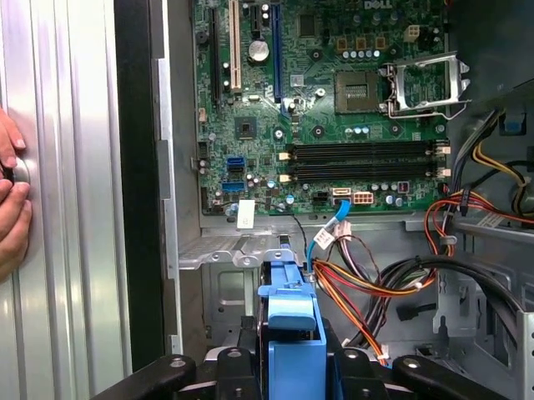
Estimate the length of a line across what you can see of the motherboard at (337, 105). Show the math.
Actual size ≈ 23.6 cm
Edges: (196, 107), (443, 104)
Size in pixels = √((443 - 196)² + (107 - 104)²) = 247 px
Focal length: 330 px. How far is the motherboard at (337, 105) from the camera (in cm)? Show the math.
Distance from the camera = focal length · actual size / size in pixels = 330 · 23.6 / 247 = 31.5 cm
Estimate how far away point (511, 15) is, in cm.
24.0
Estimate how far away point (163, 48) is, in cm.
17.9
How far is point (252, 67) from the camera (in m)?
0.328
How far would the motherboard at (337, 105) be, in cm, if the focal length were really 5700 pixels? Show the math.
Distance from the camera = focal length · actual size / size in pixels = 5700 · 23.6 / 247 = 544.6 cm
